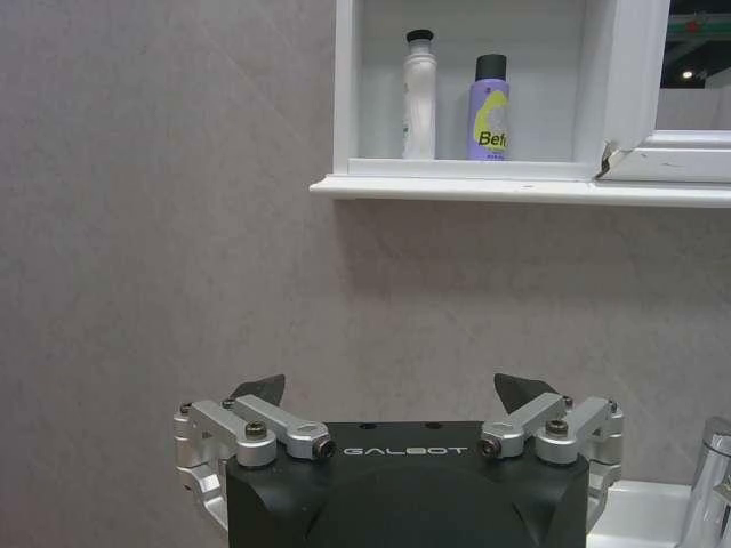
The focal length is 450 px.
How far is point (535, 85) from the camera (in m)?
0.555
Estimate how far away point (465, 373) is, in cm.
60.4
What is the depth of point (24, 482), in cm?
73.0
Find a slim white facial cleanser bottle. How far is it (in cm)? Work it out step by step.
Position in the image: (419, 65)
Opposite edges: (405, 94), (436, 94)
Size in pixels = 436 - 405 = 31 px
Physical size ≈ 3.5 cm
Depth = focal length · physical size / size in pixels = 450 · 3.5 / 31 = 50.8 cm
